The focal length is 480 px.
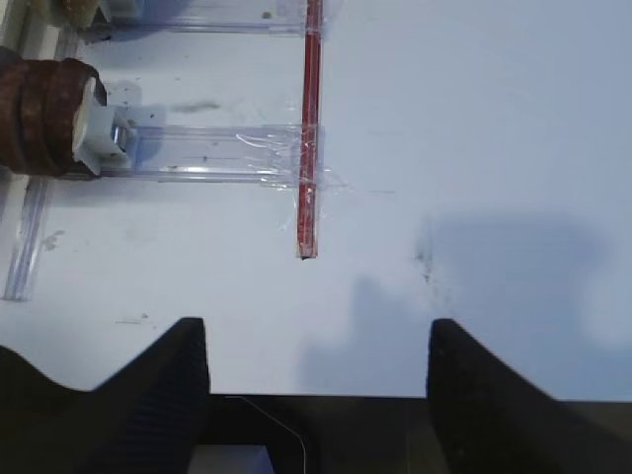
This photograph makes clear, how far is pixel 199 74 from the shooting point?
12.66 inches

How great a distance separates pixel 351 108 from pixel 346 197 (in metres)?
0.062

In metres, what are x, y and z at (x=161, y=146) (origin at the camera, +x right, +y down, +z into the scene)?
(-0.099, -0.048, 0.306)

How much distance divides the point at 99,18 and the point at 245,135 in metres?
0.123

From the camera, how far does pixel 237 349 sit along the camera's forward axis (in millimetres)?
272

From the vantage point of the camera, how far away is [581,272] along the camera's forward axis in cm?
28.3

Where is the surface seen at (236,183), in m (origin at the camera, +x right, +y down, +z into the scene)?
(-0.051, -0.024, 0.300)

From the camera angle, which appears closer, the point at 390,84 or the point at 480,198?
the point at 480,198

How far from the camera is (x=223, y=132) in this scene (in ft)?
1.007

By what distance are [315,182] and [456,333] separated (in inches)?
7.98

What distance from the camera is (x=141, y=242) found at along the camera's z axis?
0.952 feet

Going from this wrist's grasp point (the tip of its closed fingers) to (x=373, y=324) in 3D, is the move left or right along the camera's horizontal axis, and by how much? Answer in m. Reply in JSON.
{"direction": "right", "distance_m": 0.032}

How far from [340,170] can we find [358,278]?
0.070m

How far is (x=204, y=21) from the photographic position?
1.092ft

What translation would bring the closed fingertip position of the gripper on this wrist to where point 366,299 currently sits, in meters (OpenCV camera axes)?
(0.028, 0.012, 0.160)

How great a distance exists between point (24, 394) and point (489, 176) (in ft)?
0.971

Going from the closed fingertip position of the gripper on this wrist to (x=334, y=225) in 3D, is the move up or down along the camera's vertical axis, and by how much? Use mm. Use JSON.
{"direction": "up", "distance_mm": 31}

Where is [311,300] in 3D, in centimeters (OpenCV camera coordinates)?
(-0.4, 4.6, 28.0)

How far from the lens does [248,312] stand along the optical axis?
278mm

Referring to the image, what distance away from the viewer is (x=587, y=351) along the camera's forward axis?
0.888ft

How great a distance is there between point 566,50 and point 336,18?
0.155 meters

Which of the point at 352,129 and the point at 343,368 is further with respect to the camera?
the point at 352,129

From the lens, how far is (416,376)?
0.267 meters

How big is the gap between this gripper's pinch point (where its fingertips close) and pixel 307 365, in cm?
15.7

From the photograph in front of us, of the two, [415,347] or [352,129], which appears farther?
[352,129]
